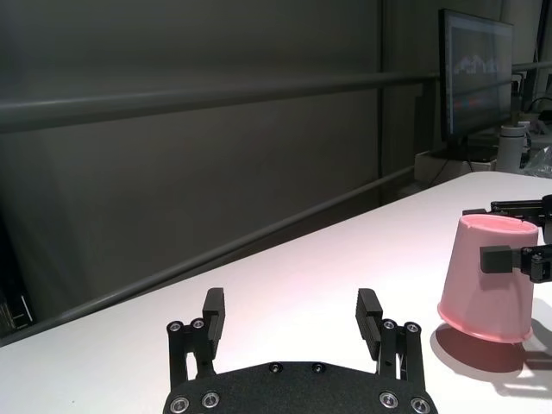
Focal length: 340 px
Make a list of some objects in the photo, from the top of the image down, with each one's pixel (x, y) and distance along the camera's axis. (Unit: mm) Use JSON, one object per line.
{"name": "black computer monitor", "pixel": [476, 53], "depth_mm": 1085}
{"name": "gray metal rail", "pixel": [16, 114], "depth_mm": 468}
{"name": "clear plastic bag", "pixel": [541, 165], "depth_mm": 1013}
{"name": "white box", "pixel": [429, 168], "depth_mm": 1248}
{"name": "gray metal rail", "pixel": [140, 286], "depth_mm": 668}

